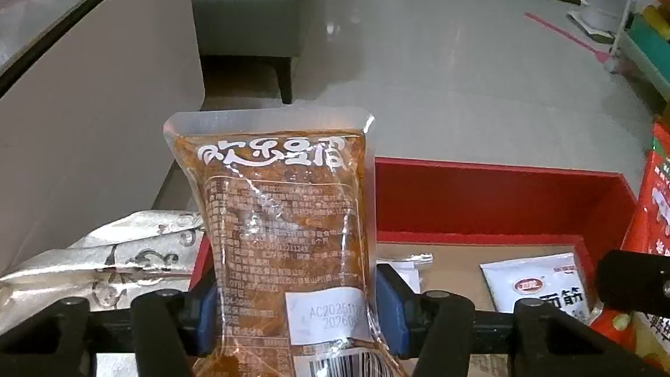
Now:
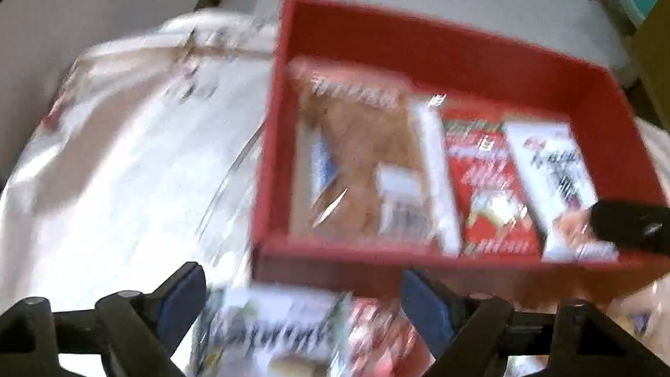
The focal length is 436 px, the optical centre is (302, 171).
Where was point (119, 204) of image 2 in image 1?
out of view
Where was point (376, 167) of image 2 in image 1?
out of view
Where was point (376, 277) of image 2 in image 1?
out of view
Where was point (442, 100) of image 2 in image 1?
hidden
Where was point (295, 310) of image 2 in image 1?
out of view
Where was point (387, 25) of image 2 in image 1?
hidden
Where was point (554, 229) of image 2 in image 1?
out of view
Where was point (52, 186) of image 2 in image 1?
out of view
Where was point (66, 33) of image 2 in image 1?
out of view
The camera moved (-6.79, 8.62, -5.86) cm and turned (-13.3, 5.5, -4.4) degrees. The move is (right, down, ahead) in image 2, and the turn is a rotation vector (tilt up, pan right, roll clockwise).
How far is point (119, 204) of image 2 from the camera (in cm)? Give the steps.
Same point in image 1: out of view, so can't triangulate
Depth by eye ≈ 25.1 cm
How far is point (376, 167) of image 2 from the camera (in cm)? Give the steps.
Same point in image 1: out of view, so can't triangulate
Depth by eye ≈ 23.7 cm
